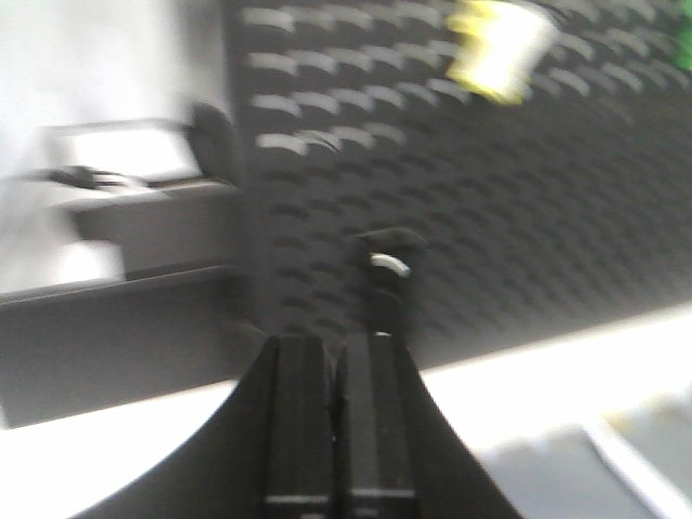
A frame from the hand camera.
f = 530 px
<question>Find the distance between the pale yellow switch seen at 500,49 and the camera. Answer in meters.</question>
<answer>~0.233 m</answer>
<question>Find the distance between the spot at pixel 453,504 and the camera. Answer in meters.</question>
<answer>~0.064 m</answer>
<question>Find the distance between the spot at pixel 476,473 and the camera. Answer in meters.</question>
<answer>~0.070 m</answer>
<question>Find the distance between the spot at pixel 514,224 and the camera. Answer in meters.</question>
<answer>~0.281 m</answer>
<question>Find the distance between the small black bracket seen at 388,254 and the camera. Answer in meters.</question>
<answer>~0.264 m</answer>
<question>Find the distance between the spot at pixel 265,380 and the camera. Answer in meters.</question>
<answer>~0.091 m</answer>
